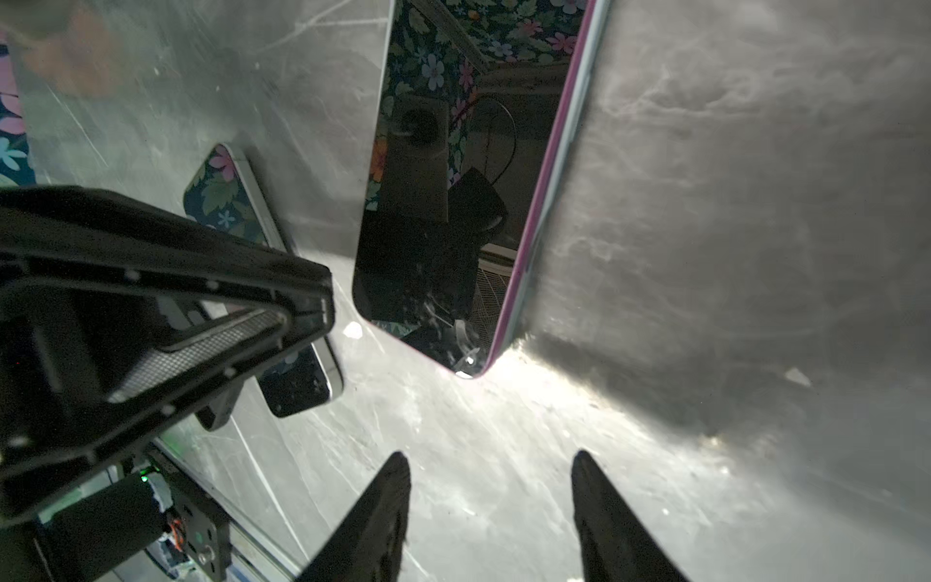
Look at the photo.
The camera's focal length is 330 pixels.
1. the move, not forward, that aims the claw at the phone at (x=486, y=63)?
Move the gripper 0.2cm right and 9.9cm up.
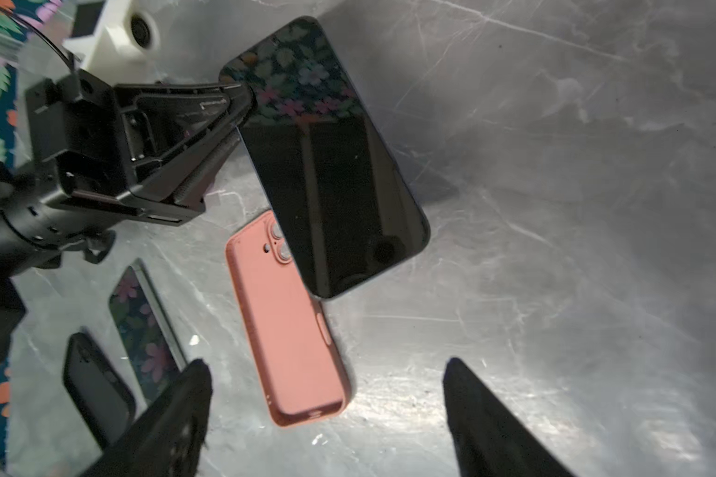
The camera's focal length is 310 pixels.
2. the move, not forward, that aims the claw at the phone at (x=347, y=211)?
Move the gripper 1.5cm right and 1.0cm up.
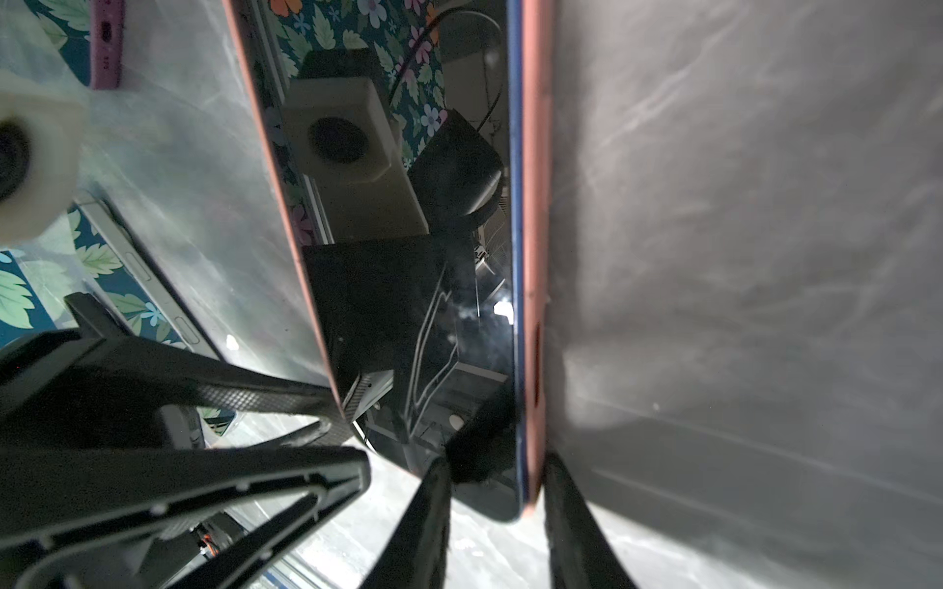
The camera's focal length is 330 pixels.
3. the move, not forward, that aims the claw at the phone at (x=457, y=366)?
Move the gripper 0.8cm left and 2.9cm up.
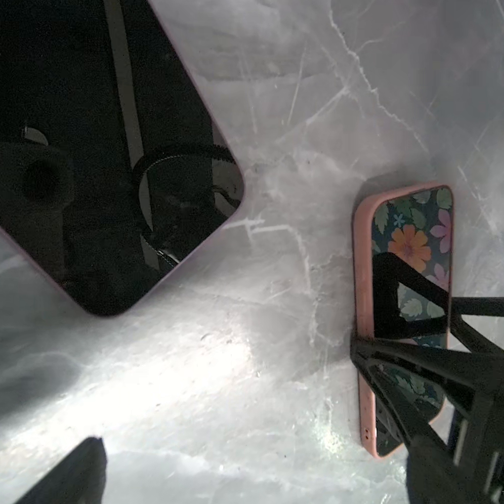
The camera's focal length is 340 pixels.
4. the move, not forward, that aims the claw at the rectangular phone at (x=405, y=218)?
Move the gripper 8.0cm right and 2.7cm up.
